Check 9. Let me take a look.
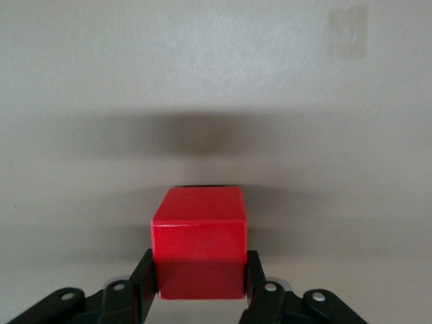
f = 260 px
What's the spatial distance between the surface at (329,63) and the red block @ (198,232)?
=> 5.1 inches.
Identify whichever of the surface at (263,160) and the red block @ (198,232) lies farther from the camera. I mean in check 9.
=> The surface at (263,160).
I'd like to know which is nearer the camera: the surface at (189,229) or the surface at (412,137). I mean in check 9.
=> The surface at (189,229).
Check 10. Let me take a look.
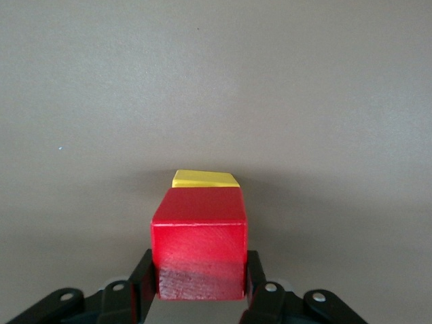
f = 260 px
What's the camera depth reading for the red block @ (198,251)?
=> 5.4 inches.
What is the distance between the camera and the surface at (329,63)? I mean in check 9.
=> 6.4 inches.
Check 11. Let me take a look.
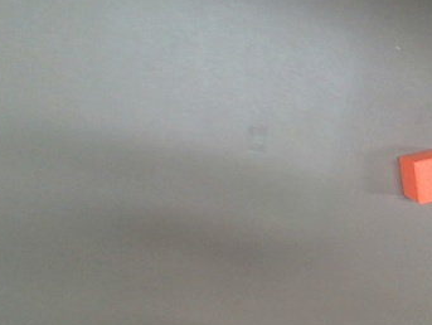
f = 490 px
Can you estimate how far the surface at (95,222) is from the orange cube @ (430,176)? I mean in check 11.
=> 15.0 inches.
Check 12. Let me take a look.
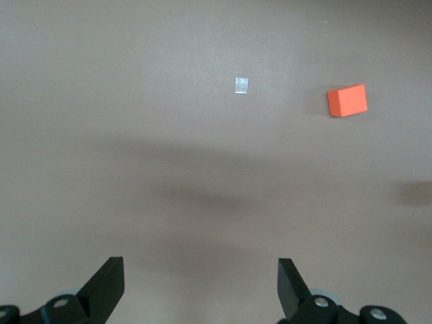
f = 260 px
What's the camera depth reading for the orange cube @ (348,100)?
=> 18.9 inches.
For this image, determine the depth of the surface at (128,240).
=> 22.9 inches.
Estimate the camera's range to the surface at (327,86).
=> 20.3 inches.
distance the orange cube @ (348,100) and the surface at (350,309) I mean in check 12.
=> 19.8 inches.
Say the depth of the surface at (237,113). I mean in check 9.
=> 6.7 inches.
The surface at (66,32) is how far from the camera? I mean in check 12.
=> 19.1 inches.
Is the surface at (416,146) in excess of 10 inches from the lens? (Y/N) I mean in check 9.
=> N.
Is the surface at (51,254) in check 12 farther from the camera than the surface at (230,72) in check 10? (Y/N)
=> Y.
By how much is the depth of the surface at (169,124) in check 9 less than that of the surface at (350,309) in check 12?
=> 18.1 inches.
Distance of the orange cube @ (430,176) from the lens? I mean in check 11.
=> 20.5 inches.
